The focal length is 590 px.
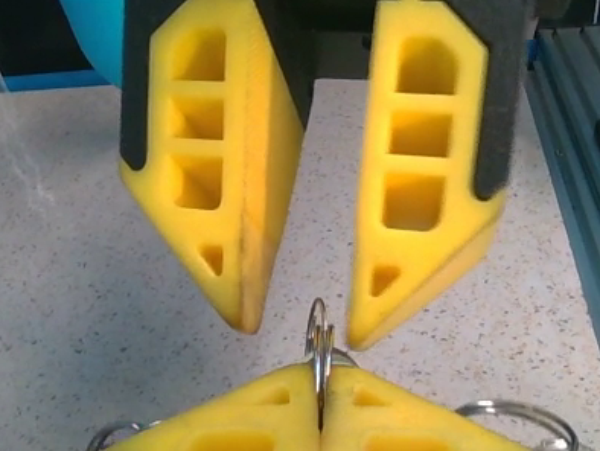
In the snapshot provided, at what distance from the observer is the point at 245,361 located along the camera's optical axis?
0.368 m

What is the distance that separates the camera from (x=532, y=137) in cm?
49.7

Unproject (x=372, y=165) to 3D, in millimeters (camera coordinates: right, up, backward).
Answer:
(13, 11, -103)

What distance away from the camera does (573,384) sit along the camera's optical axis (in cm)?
32.0

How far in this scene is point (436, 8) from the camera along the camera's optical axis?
0.099 m

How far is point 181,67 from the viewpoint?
11.2 cm

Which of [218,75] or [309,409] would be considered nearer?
[309,409]

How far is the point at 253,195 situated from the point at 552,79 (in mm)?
542

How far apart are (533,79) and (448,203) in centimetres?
53.5

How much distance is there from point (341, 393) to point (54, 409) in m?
0.331

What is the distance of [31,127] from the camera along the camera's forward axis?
66.6cm

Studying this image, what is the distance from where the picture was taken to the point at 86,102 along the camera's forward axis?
691 mm

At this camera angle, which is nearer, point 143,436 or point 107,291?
point 143,436

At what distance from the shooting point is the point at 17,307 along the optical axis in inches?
17.26

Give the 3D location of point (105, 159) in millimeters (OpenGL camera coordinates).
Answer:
(-190, 66, -583)

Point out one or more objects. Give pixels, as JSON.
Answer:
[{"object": "silver split ring", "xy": [319, 346]}]

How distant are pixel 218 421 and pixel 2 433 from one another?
1.112 ft

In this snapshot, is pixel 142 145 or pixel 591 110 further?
pixel 591 110
